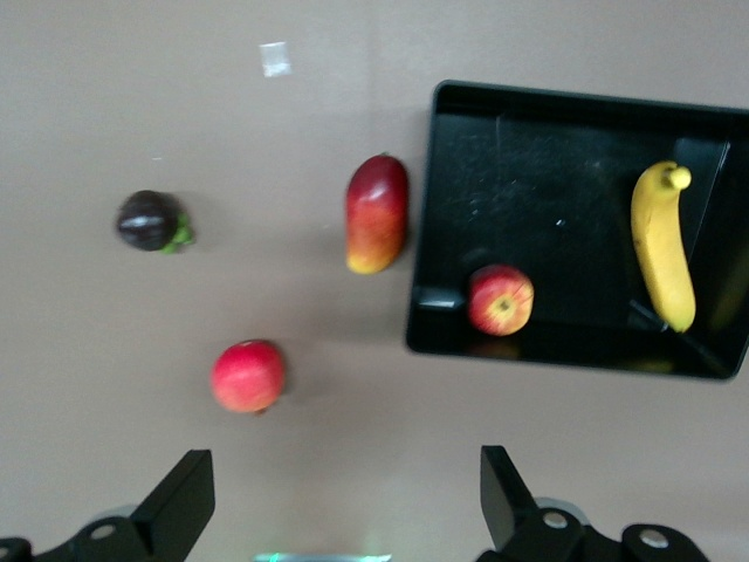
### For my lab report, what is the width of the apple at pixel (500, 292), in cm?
6.4

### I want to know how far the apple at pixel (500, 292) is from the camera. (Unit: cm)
45.1

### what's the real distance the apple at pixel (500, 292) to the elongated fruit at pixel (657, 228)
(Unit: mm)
166

